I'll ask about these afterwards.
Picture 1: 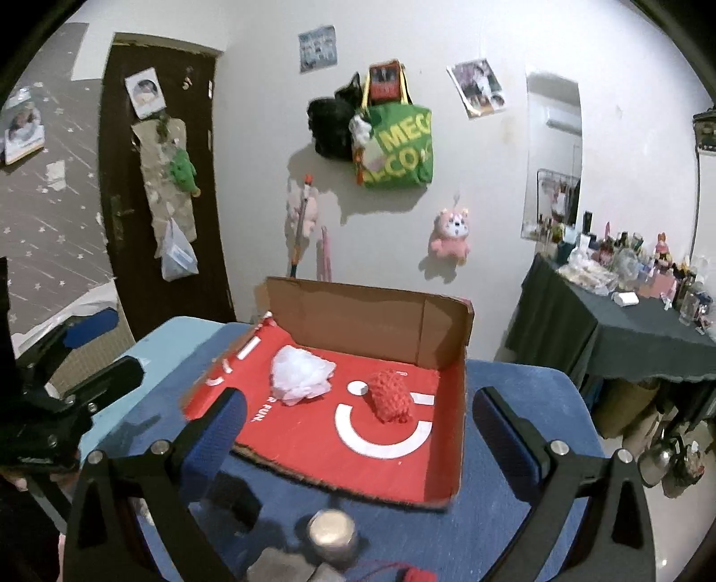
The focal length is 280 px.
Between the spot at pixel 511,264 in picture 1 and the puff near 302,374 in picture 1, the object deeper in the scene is the spot at pixel 511,264 in picture 1.
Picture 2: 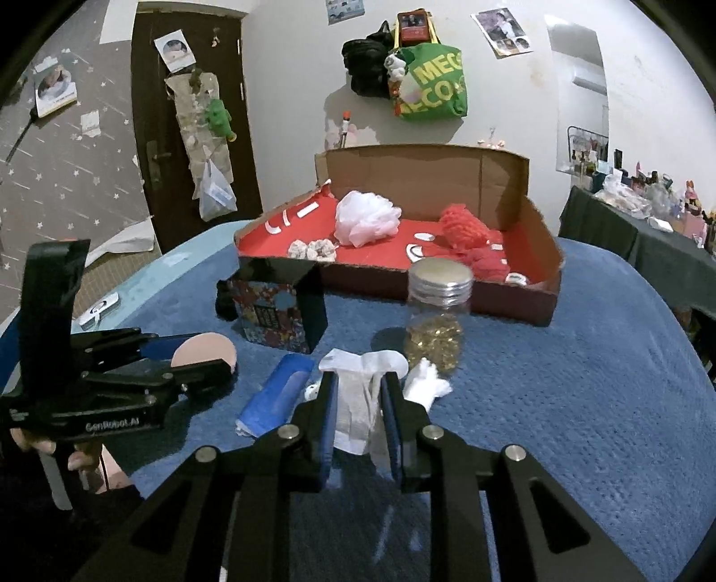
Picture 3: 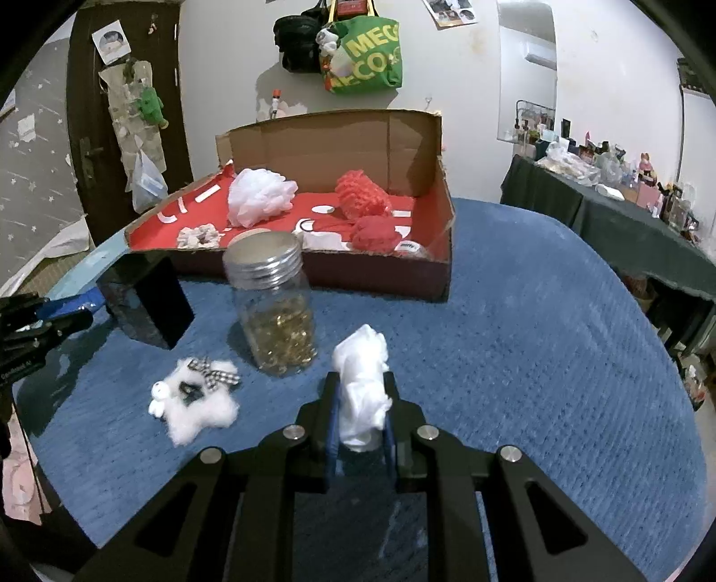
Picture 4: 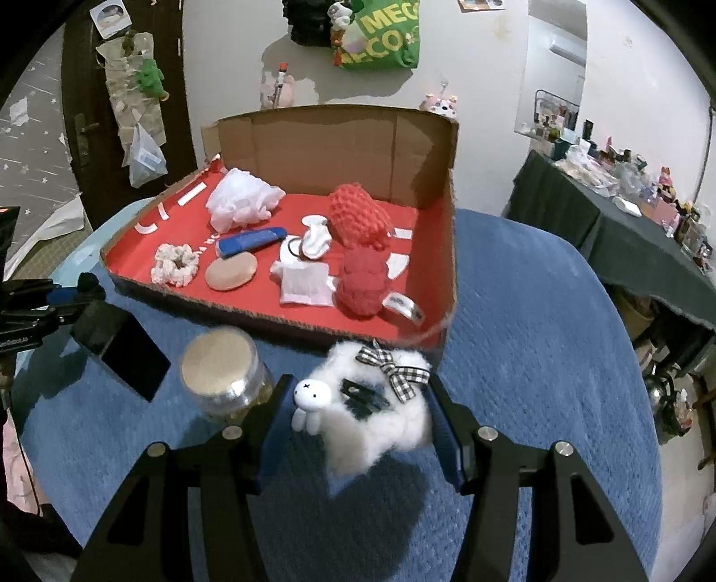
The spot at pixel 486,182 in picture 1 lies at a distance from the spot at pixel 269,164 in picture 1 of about 43.9 inches.
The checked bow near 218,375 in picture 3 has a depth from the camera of 5.7 inches.
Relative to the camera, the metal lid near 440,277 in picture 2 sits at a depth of 6.0 inches.
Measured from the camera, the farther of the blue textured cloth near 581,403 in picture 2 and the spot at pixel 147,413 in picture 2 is the blue textured cloth near 581,403 in picture 2.
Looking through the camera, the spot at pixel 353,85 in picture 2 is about 37.8 inches away.
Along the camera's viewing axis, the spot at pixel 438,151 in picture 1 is 41.0 inches out.
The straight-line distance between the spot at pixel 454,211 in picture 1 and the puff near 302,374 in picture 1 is 42.0 inches.
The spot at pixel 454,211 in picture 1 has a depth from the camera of 44.7 inches.
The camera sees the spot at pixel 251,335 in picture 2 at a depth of 9.2 inches.
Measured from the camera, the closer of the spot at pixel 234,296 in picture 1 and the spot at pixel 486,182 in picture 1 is the spot at pixel 486,182 in picture 1.
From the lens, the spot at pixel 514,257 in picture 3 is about 10.4 inches away.
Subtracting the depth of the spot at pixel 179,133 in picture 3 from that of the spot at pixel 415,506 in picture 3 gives -40.5 inches.
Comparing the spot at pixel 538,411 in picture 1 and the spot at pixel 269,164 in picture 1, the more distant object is the spot at pixel 269,164 in picture 1.
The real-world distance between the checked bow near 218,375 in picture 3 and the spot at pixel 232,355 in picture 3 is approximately 1.2 inches.
